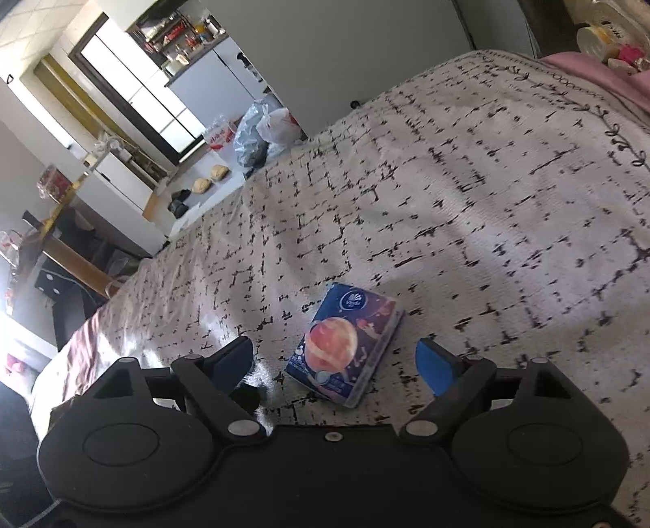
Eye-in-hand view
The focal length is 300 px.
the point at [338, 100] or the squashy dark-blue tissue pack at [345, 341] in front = the squashy dark-blue tissue pack at [345, 341]
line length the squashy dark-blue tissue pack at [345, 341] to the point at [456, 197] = 13 centimetres
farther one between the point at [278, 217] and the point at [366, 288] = the point at [278, 217]
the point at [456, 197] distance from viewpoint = 21 centimetres
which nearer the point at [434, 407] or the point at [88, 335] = the point at [434, 407]
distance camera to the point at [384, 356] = 18 centimetres
